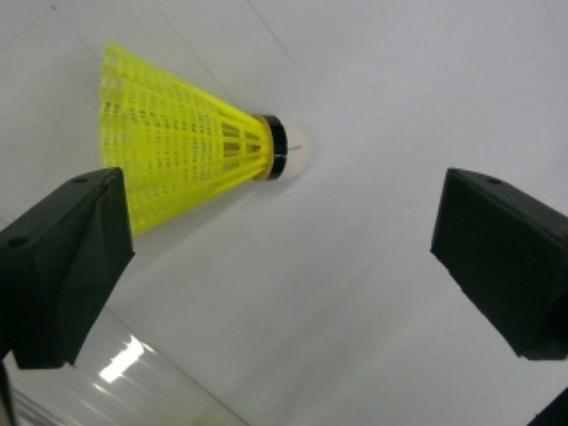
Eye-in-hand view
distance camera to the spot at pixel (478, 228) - 8.9 centimeters
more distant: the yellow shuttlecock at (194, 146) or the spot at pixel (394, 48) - The spot at pixel (394, 48)
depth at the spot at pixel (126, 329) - 17.0 centimeters
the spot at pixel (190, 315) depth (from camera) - 17.7 centimeters
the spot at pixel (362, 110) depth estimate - 18.1 centimeters
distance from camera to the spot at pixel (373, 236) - 19.7 centimeters
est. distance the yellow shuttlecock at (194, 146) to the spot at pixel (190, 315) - 8.7 centimeters
